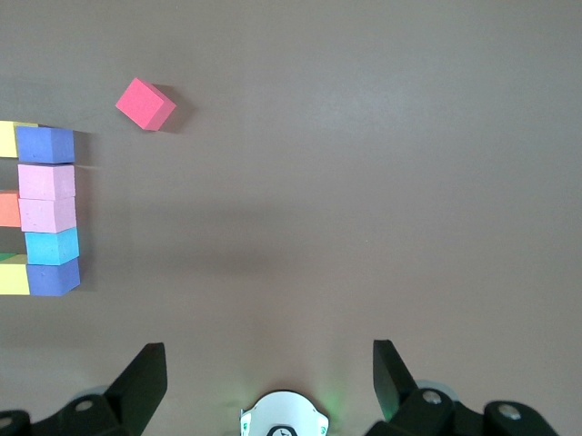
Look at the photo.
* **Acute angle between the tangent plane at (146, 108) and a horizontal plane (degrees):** 0°
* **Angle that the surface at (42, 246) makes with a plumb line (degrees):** 90°
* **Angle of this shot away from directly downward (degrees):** 12°
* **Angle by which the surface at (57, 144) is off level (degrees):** 90°
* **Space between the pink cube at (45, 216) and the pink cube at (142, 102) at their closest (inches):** 8.0in
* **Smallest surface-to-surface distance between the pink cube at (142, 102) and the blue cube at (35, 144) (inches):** 4.7in
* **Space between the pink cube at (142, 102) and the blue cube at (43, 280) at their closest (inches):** 11.8in
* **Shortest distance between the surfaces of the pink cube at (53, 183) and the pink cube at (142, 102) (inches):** 6.2in
